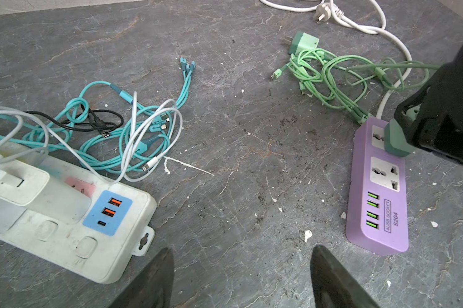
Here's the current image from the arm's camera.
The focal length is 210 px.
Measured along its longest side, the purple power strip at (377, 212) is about 16.1 cm.
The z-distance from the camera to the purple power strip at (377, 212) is 22.4 cm.
